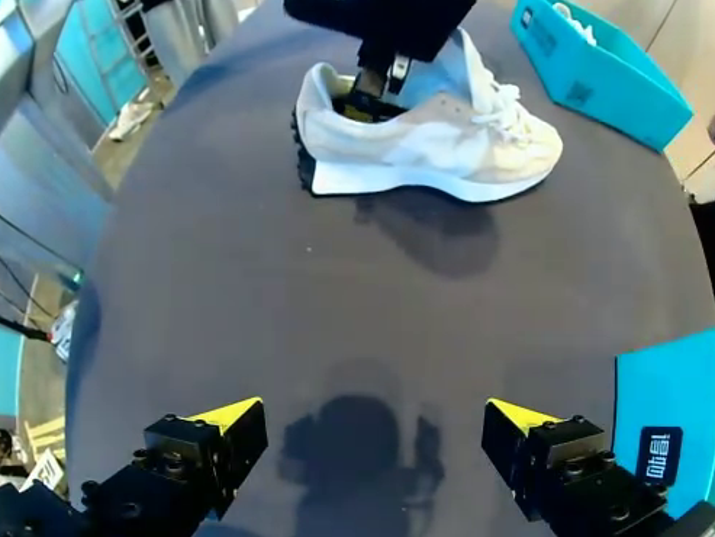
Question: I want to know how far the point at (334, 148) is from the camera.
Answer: 0.250 m

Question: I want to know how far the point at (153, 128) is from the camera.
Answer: 0.374 m

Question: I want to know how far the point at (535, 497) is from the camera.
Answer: 0.055 m

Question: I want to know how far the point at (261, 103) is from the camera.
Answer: 0.371 m

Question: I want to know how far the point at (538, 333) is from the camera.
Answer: 0.246 m

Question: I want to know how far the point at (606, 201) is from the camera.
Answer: 0.305 m

